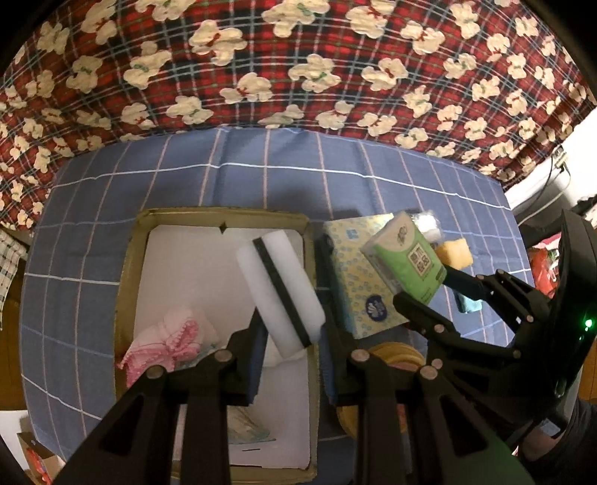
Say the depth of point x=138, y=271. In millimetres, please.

Roughly 219 mm from the viewpoint.

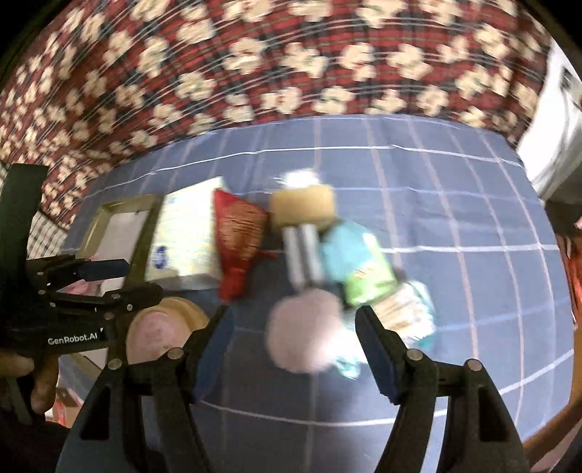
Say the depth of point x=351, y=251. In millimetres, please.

Roughly 201 mm from the viewpoint.

